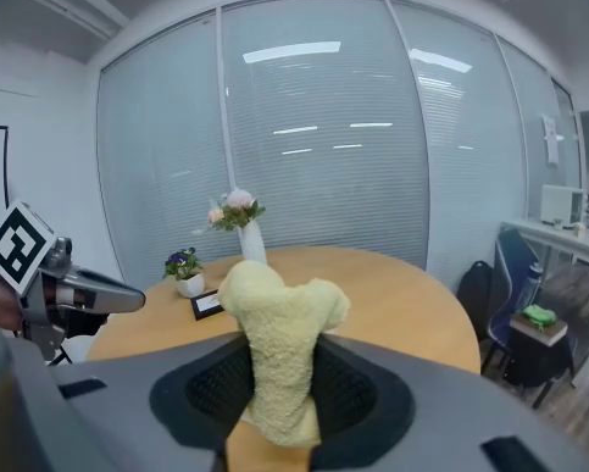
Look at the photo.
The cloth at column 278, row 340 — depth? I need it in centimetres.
8.4cm
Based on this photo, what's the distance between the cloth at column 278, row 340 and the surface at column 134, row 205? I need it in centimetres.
137.7cm
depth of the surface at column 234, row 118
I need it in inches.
34.0in
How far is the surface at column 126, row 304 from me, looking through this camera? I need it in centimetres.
16.7cm
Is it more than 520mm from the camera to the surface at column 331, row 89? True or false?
true
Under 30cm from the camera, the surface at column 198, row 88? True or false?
false
